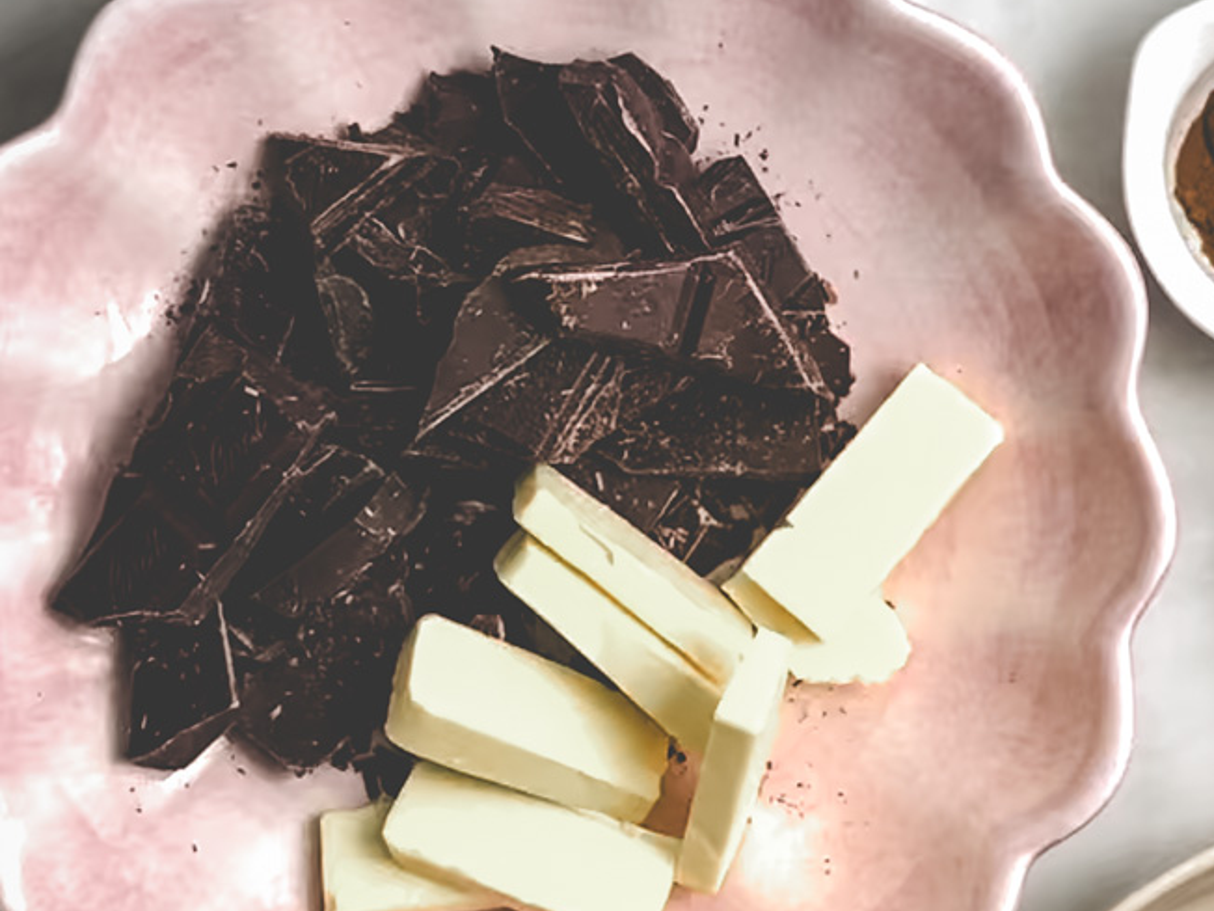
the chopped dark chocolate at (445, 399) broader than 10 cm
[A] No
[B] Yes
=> B
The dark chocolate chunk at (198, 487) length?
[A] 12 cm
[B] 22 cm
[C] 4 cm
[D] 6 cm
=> D
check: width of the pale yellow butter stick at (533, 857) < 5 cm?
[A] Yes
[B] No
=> A
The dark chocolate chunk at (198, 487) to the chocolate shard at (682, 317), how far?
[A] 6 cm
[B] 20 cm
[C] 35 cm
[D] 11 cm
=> D
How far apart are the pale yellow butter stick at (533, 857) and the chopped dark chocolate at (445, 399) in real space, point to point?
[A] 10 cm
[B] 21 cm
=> A
